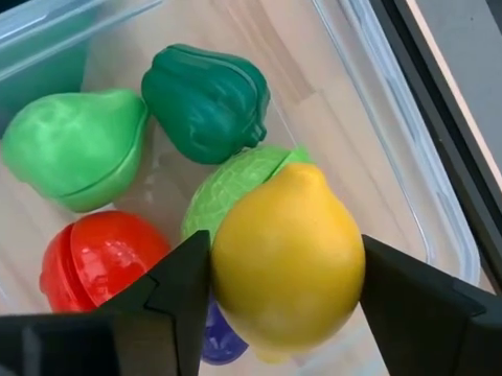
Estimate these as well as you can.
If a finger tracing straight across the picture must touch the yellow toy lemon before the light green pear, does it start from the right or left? Right.
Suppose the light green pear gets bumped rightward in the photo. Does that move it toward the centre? Yes.
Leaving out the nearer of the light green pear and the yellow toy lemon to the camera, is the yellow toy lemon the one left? No.
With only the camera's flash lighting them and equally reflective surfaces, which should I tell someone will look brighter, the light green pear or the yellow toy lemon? The yellow toy lemon.
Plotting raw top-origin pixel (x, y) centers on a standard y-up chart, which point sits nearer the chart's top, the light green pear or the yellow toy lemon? The yellow toy lemon.
